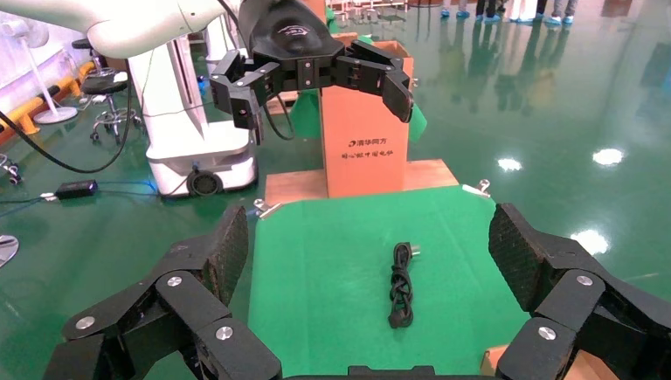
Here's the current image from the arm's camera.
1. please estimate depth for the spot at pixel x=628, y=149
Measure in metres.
The depth is 2.01 meters.
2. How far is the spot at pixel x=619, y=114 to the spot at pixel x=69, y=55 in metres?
~4.40 meters
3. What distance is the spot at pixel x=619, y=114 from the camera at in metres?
Approximately 2.37 meters.
